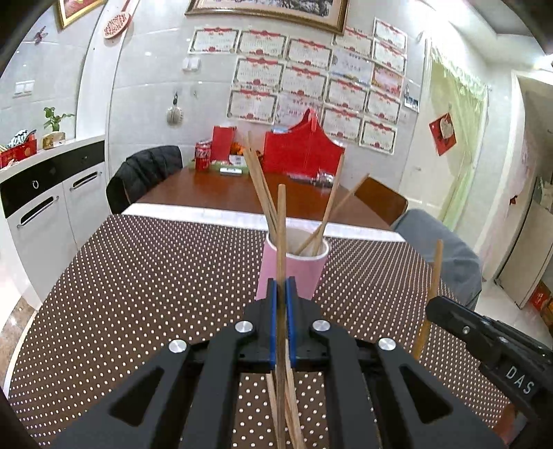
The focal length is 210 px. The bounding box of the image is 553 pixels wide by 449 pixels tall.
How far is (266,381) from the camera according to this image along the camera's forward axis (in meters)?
0.176

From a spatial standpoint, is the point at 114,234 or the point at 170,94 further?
the point at 170,94

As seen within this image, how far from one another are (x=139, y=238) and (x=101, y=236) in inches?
3.51

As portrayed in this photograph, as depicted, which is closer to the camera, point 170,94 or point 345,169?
point 170,94

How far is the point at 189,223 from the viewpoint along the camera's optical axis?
1.378 feet

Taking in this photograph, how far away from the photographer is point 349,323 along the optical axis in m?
0.261

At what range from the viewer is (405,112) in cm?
100.6

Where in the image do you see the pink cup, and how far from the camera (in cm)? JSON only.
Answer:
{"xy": [293, 266], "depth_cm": 22.0}

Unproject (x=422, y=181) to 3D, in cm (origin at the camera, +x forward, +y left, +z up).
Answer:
(125.7, -106.4, 36.2)

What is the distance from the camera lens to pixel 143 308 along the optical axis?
8.54 inches

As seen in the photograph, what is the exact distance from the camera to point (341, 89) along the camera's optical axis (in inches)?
36.63

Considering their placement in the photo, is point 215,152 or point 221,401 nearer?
point 221,401

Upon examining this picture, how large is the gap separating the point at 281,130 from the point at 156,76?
77.4 cm

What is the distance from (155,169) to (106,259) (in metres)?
0.528

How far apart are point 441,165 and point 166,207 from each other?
1.769 meters

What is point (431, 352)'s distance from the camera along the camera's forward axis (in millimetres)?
211

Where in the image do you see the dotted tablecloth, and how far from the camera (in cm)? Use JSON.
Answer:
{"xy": [145, 276], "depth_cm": 26.3}

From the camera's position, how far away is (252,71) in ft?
2.791

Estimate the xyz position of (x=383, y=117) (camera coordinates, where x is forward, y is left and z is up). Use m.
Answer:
(1.020, -0.630, 0.675)
